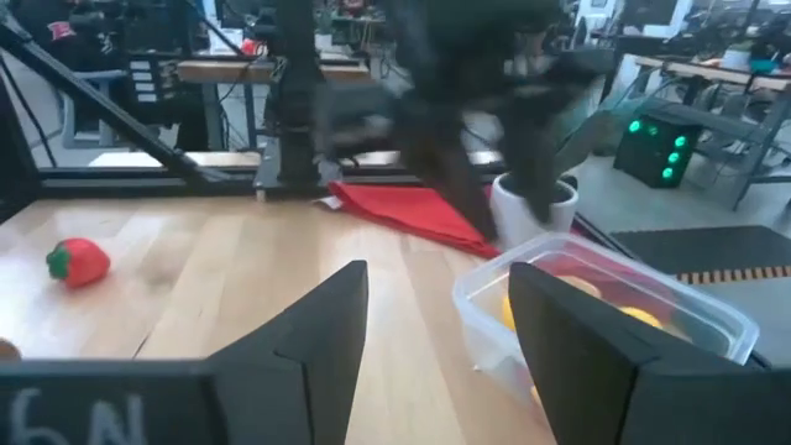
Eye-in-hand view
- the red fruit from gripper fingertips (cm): 40.2
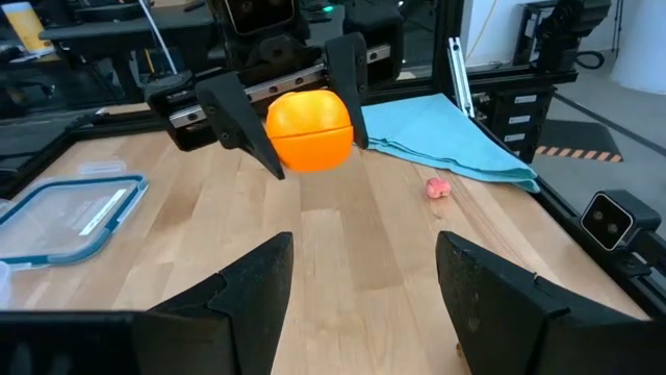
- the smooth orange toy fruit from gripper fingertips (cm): 10.3
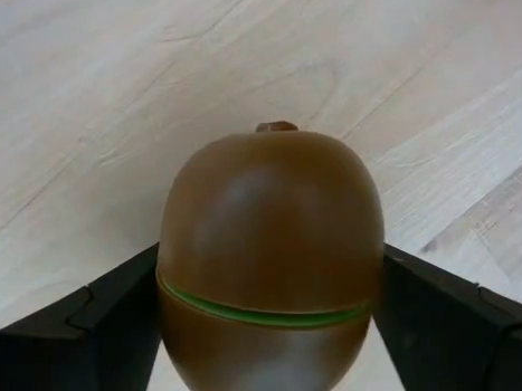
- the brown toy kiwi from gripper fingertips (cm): 4.8
